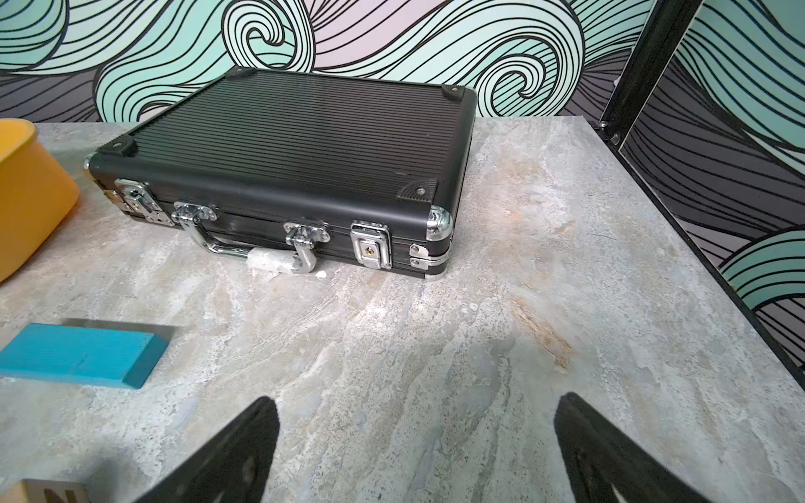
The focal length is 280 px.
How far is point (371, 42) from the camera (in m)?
0.377
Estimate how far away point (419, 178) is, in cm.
21.0
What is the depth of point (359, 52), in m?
0.384
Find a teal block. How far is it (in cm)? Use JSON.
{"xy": [76, 355], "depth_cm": 17.1}
